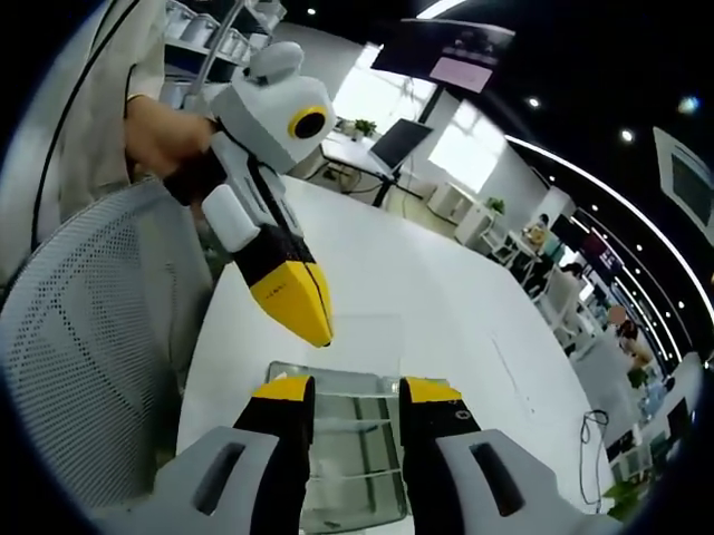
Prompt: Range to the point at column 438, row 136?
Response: 398.4 centimeters.

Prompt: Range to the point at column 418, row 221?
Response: 351.0 centimeters.

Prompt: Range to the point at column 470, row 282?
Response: 66.9 centimeters.

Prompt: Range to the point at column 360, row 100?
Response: 354.0 centimeters.

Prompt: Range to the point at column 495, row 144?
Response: 399.2 centimeters.

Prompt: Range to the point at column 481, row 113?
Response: 364.0 centimeters.

